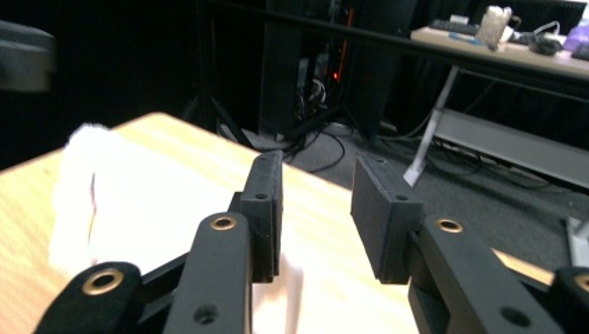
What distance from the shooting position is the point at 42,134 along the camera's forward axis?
0.983 m

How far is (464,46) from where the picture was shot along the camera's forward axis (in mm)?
938

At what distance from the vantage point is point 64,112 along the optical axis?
1.024m

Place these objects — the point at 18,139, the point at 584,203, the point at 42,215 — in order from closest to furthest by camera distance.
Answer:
the point at 42,215
the point at 18,139
the point at 584,203

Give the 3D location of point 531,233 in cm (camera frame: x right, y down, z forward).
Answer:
(107.1, 30.0, 135.1)

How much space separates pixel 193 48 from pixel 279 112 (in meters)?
0.547

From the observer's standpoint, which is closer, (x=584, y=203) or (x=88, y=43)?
(x=88, y=43)

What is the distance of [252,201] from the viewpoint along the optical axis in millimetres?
74

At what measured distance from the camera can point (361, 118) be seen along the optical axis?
175.4 cm

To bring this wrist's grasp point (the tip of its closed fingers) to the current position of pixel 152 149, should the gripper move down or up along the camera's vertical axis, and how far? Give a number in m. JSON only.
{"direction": "up", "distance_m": 0.037}

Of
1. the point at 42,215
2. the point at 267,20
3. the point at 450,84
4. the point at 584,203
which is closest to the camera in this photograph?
the point at 42,215

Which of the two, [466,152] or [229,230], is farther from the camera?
[466,152]

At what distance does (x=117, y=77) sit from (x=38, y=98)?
0.272 m

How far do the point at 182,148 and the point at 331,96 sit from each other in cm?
161.7

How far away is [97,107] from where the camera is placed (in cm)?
112.2

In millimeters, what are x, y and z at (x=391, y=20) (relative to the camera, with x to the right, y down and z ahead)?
(469, -707, 1451)

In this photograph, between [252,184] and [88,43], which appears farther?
[88,43]

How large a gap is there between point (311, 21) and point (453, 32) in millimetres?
523

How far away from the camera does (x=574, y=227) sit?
4.457ft

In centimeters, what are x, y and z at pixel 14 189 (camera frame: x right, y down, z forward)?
(-39.1, 3.3, 42.0)

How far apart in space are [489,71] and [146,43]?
3.999 ft

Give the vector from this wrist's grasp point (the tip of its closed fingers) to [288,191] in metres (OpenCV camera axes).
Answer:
(-0.018, 0.032, 0.357)

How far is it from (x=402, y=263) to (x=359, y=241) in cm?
33.4

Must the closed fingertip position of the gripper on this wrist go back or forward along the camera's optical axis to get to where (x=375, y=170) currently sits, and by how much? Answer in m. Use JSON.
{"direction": "back", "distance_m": 0.023}

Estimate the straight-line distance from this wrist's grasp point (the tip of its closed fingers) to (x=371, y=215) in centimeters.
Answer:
3.1

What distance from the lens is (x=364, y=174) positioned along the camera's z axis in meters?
0.091

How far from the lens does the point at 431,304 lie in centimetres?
6.6
